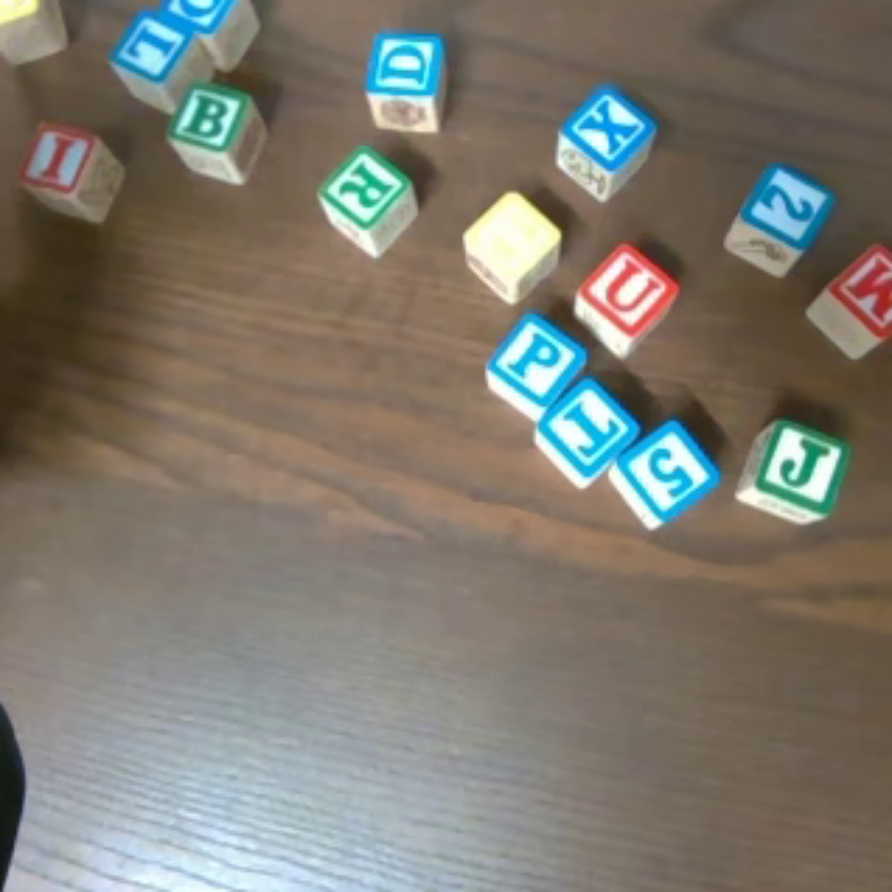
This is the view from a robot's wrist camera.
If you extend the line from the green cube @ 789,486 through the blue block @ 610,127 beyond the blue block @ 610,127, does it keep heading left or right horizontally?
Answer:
left
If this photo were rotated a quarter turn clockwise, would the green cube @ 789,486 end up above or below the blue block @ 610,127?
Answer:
below
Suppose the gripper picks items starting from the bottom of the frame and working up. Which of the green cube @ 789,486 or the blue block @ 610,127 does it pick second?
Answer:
the blue block
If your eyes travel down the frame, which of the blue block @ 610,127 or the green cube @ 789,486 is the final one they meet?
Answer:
the green cube
